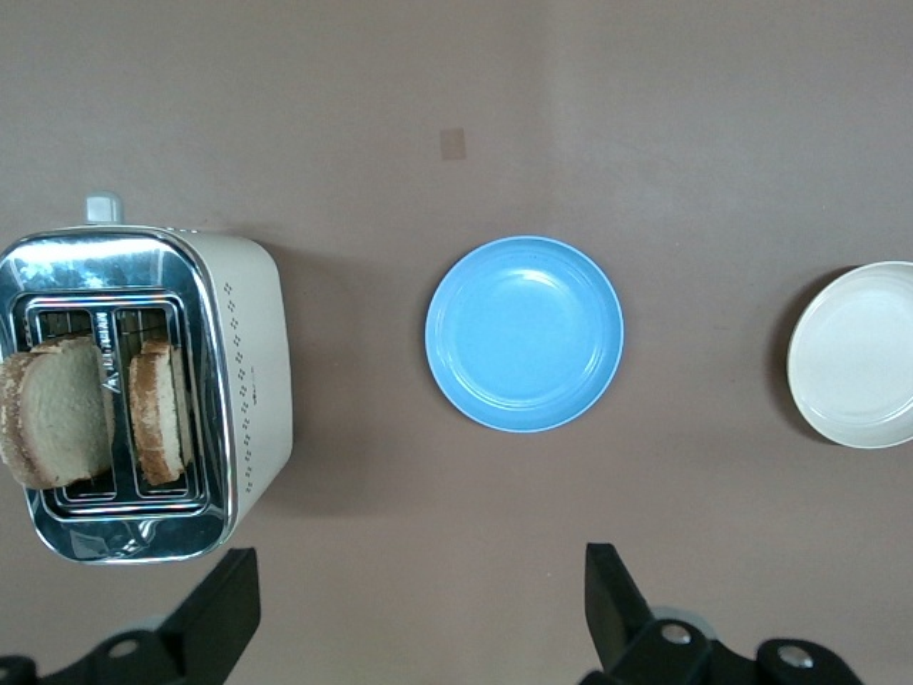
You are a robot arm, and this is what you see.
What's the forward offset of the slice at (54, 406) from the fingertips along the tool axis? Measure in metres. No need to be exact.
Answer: That'd be 0.21 metres.
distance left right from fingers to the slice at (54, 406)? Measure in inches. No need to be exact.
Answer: 10 inches to the left.
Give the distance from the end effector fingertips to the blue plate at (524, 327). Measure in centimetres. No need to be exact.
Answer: I estimate 42 centimetres.
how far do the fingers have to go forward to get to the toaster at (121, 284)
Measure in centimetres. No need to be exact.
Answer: Close to 22 centimetres.
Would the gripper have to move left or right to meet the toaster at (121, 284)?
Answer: Going by the photo, left.
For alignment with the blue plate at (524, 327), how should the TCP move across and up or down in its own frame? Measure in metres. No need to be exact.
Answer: It's 0.07 metres to the right and 0.05 metres up.
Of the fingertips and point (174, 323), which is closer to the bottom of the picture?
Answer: The fingertips are nearer the bottom of the picture than point (174, 323).
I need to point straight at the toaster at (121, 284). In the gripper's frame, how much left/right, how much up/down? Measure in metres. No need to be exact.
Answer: Aligning the claw with the toaster at (121, 284) in the gripper frame takes 0.22 metres to the left and 0.09 metres up.
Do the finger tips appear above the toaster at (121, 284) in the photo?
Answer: No.
